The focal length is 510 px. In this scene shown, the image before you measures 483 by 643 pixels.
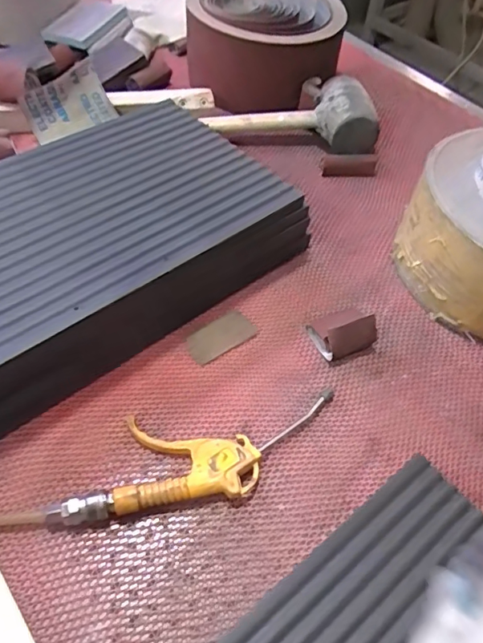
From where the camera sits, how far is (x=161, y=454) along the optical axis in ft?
1.479

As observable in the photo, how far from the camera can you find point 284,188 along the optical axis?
55.3cm

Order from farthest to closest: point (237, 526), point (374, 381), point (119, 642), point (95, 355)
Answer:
point (374, 381) → point (95, 355) → point (237, 526) → point (119, 642)

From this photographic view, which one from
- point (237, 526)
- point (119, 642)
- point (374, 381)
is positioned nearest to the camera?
point (119, 642)

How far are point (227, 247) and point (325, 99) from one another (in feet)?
1.191

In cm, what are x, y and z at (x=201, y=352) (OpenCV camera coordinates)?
(-4.1, 3.2, 51.8)

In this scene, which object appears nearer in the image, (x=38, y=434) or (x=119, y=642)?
(x=119, y=642)

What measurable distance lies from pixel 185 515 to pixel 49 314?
8.04 inches

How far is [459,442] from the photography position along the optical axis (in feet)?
1.584

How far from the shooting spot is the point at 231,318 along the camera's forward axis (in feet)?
1.797

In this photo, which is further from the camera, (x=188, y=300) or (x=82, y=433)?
(x=188, y=300)

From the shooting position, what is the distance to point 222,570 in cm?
40.2

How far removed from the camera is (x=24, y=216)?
48.2cm

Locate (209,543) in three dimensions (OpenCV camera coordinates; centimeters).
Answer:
(-2.6, 18.2, 41.3)

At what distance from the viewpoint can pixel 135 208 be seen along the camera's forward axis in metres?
0.510

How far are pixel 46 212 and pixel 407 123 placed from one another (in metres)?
0.595

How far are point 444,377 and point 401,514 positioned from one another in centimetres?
16.5

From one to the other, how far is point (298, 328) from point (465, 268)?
7.08 inches

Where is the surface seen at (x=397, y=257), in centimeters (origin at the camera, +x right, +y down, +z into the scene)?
(18.6, -7.6, 60.2)

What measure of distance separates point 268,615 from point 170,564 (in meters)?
0.086

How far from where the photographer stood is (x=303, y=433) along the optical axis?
0.474m

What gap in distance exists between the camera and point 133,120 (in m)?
0.605

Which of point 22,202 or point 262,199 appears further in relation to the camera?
point 262,199
